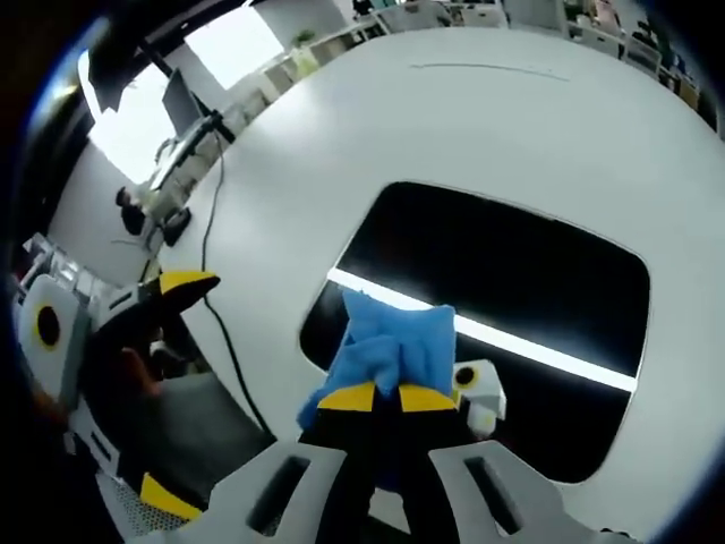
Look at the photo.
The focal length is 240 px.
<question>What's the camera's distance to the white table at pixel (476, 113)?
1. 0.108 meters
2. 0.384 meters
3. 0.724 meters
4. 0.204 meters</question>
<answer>4</answer>
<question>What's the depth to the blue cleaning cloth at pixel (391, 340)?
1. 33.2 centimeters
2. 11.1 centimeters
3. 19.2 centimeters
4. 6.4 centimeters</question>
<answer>2</answer>
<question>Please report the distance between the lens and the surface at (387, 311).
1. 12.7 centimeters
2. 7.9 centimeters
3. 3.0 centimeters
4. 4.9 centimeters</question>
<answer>1</answer>
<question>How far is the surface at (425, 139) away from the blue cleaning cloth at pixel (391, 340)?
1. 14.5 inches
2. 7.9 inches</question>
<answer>2</answer>
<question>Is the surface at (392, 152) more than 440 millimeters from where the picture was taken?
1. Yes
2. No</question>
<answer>2</answer>
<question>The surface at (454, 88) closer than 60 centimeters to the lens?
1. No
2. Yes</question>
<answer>2</answer>
